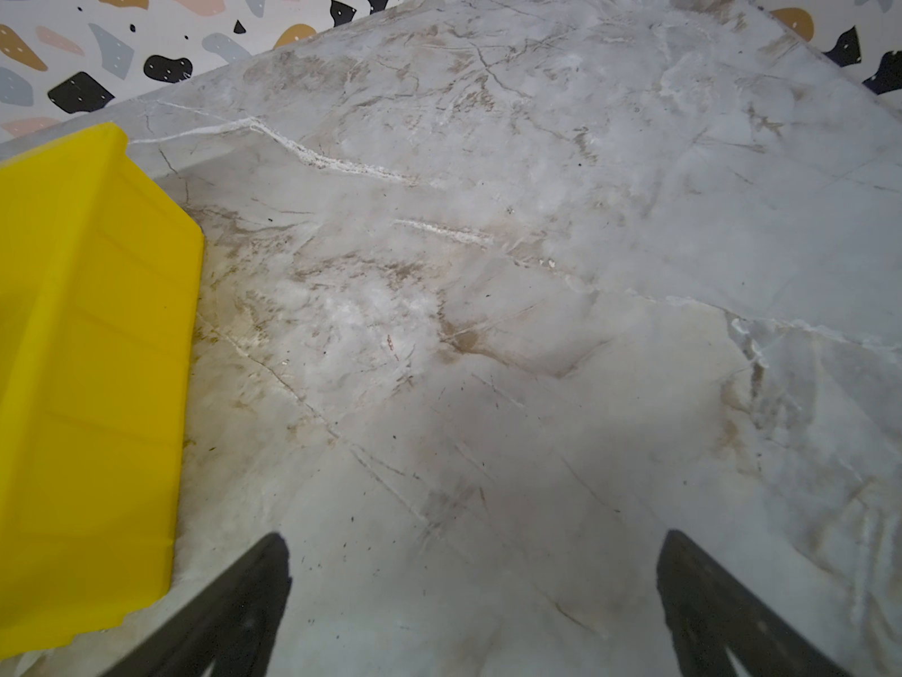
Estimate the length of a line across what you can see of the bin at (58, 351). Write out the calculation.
Real span ≈ 23.5 cm
Edges: (72, 135), (72, 638)
Span in pixels = 638 − 135 = 503 px
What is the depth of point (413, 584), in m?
0.15
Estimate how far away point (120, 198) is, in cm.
20.3
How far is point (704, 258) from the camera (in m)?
0.20
